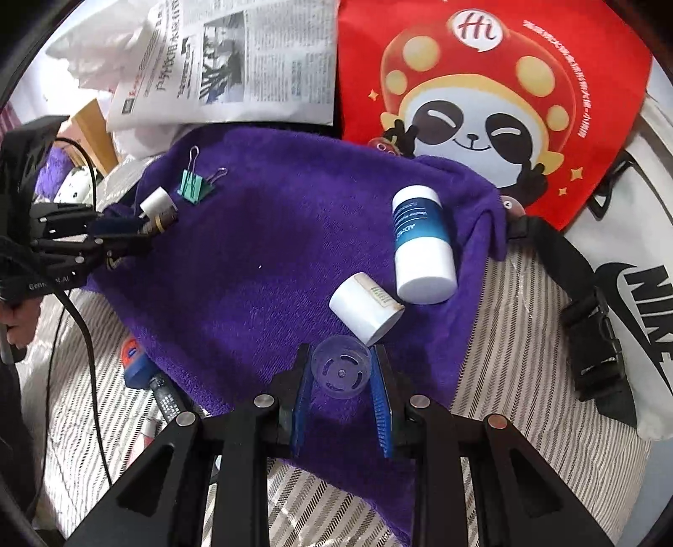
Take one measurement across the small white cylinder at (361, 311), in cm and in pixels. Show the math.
Real span ~ 2.8 cm
Edge pixels: (347, 327), (382, 288)
Apparent span = sqrt((382 - 347)**2 + (327 - 288)**2) = 52 px
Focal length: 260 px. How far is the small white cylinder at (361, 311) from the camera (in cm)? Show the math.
Distance from the camera = focal length * real span / apparent span = 260 * 2.8 / 52 = 14.0 cm
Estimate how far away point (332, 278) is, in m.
0.168
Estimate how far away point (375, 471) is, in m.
0.105
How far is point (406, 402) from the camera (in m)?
0.076
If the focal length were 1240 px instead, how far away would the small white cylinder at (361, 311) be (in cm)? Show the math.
Distance from the camera = focal length * real span / apparent span = 1240 * 2.8 / 52 = 66.8 cm
